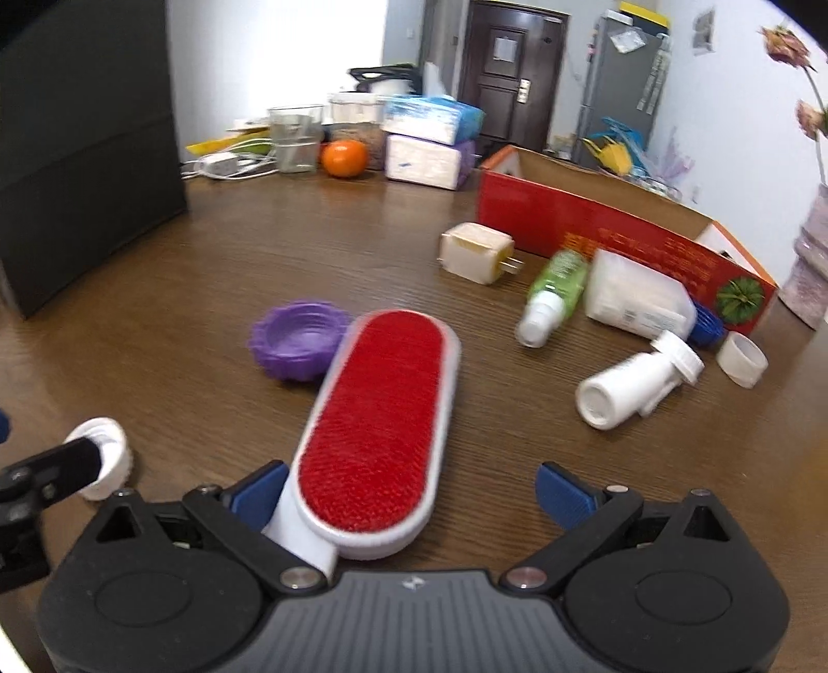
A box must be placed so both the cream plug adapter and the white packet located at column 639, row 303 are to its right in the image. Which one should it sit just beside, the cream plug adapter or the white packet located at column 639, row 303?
the cream plug adapter
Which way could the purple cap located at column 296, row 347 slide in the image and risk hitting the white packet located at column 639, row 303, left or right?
right
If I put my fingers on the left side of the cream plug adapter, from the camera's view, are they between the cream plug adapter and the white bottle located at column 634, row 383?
no
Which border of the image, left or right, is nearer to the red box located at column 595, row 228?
right
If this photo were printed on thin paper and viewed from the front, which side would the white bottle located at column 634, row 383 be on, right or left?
right
